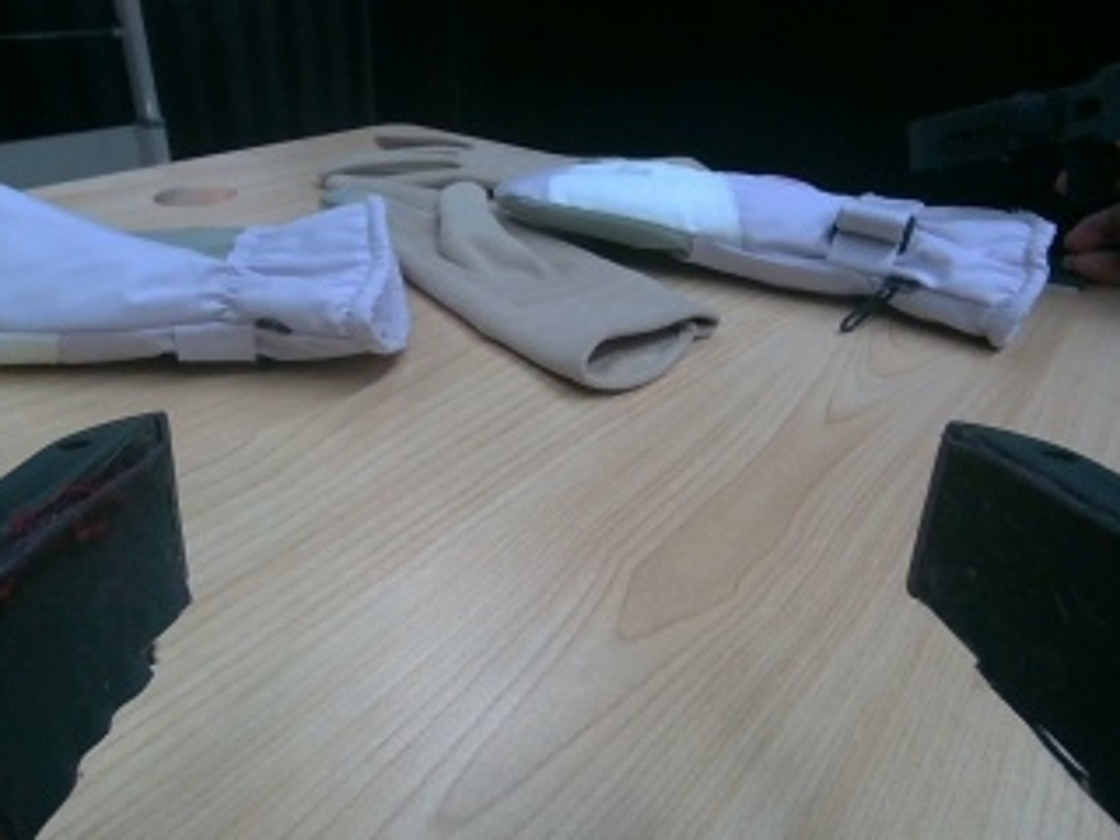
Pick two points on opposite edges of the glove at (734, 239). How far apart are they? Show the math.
Physical span ≈ 23.2 cm
Edges: (499, 204), (1042, 286)
Span in the image = √((1042 - 499)² + (286 - 204)²) = 549 px
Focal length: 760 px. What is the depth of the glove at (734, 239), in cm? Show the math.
Distance = focal length · physical span / span in the image = 760 · 23.2 / 549 = 32.1 cm
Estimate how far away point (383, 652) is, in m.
0.166
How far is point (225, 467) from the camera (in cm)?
22.3
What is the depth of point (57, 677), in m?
0.067
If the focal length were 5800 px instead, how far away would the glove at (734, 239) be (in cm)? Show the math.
Distance = focal length · physical span / span in the image = 5800 · 23.2 / 549 = 245.1 cm
